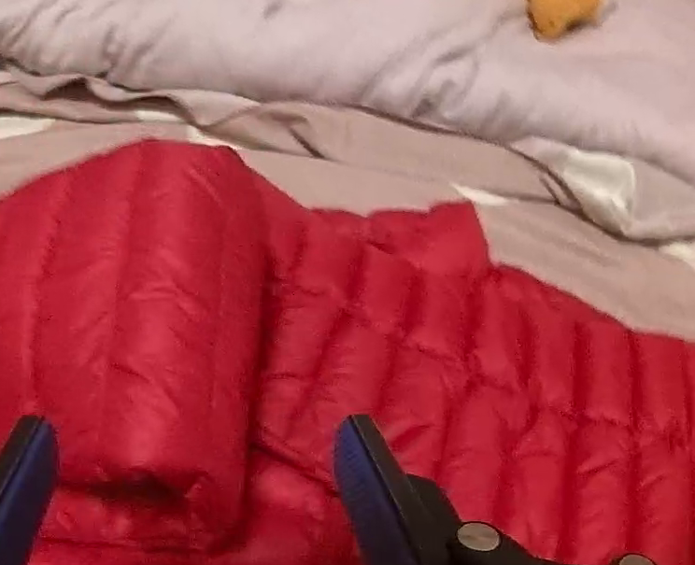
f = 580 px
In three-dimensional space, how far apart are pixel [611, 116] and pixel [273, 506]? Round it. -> 17 in
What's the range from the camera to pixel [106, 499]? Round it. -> 8 in
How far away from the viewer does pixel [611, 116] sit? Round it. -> 18 in
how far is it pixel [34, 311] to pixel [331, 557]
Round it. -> 6 in
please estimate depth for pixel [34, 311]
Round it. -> 8 in
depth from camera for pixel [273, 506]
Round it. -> 9 in
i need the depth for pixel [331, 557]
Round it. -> 9 in
